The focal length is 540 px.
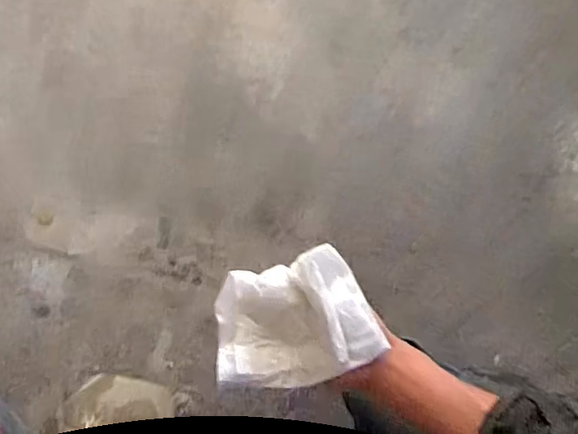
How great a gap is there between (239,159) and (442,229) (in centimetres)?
44.0

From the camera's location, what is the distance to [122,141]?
1.036m

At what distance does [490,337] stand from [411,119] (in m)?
0.482

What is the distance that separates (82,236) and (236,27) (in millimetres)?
509

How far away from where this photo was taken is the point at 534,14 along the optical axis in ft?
3.776

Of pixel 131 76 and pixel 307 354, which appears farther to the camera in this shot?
pixel 131 76

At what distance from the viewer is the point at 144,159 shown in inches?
40.92

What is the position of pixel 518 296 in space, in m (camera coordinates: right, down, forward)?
(0.486, 0.168, 1.142)

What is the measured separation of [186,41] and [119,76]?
145mm

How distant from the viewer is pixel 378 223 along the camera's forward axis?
111.0 centimetres

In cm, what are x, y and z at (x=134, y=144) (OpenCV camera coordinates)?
(-29.4, -13.8, 103.9)

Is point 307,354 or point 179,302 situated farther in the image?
point 179,302

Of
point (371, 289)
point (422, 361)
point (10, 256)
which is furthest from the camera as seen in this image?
point (371, 289)

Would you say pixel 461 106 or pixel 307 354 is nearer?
pixel 307 354

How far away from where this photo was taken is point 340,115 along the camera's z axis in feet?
3.686

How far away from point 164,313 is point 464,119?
28.37 inches

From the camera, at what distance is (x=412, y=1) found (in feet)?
3.814

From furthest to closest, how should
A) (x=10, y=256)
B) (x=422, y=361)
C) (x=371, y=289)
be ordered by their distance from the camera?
(x=371, y=289)
(x=10, y=256)
(x=422, y=361)

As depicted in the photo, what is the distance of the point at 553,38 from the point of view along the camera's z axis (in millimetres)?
1175

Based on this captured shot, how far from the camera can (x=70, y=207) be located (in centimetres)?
101.7

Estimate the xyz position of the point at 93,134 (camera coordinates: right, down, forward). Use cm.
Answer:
(-36.8, -15.5, 103.1)

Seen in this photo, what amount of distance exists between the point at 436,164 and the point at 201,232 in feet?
1.639

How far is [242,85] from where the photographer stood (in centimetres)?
108.3
